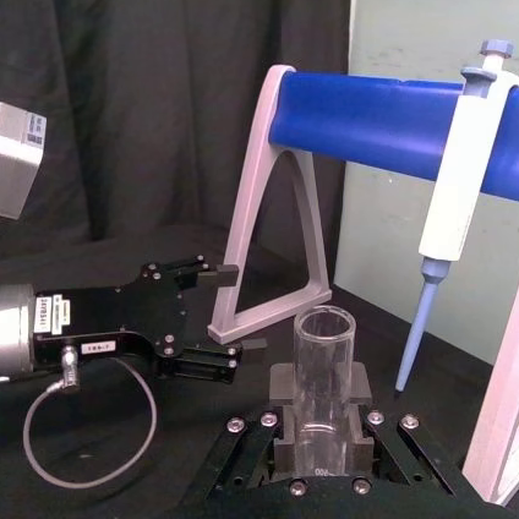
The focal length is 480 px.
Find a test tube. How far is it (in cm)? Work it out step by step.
Position in the image: (326, 326)
Opposite edges: (294, 391), (350, 391)
Apparent span = 350 − 294 = 56 px
True span ≈ 1.6 cm
Distance = focal length × true span / apparent span = 480 × 1.6 / 56 = 13.7 cm
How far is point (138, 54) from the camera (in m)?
0.724
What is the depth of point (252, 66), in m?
0.823
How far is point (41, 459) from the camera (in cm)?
36.3
